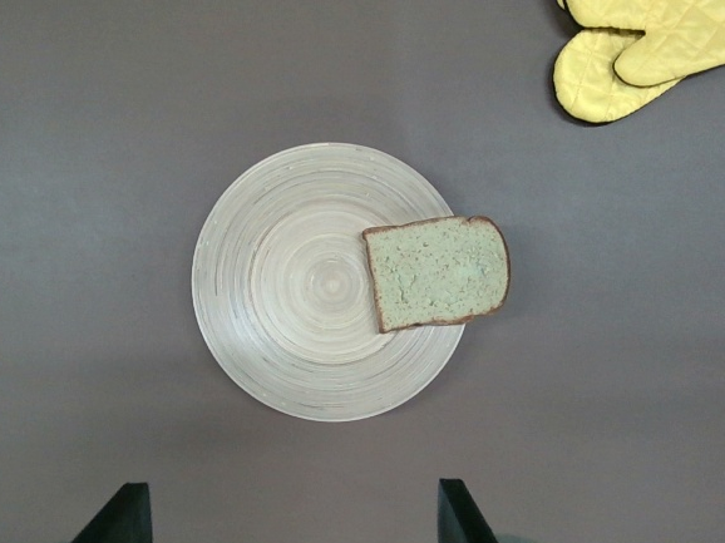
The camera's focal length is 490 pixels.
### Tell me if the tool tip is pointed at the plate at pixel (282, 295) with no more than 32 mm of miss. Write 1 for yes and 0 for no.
0

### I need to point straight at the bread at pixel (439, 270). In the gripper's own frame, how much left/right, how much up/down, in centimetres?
You'd move 12 cm to the right and 7 cm up.

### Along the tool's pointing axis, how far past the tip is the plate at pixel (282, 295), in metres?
Roughly 0.39 m.

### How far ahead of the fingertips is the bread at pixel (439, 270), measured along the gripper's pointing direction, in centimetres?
It's 34 cm.

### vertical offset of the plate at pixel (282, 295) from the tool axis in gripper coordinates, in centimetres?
The gripper's vertical error to the plate at pixel (282, 295), expressed in its own frame, is 4 cm up.

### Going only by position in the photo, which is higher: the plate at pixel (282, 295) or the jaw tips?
In the photo, the plate at pixel (282, 295) appears higher than the jaw tips.

